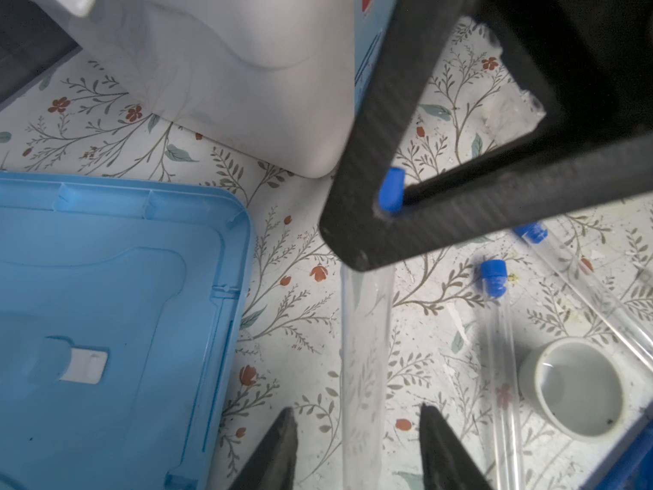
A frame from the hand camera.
Which border of the image, right or left, is farther from the test tube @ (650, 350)? -> Left
Going sideways from the right border of the picture to the test tube, would the path cross the blue lid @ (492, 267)'s horizontal position? -> No
For someone looking through this camera's viewfinder, is the blue lid on their left or right? -> Right
If you cropped rows off the bottom of the photo one at a time, which of the blue lid or the test tube would disappear first? -> The test tube
